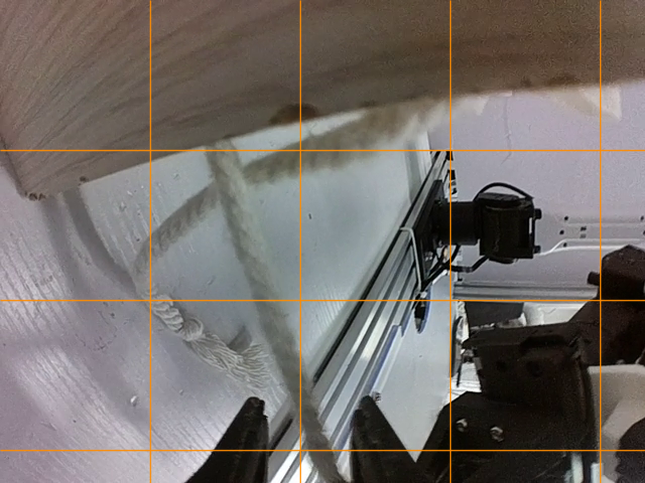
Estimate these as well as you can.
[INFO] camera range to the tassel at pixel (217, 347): 5.8in
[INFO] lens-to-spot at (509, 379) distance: 4.7in
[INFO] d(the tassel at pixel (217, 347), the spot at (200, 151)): 3.4in
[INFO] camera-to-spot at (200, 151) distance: 5.5in
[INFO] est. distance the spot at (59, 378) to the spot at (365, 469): 3.8in
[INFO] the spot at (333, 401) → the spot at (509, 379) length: 5.3in
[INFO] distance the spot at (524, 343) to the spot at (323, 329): 5.6in
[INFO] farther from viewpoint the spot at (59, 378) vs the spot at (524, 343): the spot at (524, 343)
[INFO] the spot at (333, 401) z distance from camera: 8.7in
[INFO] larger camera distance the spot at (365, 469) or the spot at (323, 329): the spot at (323, 329)
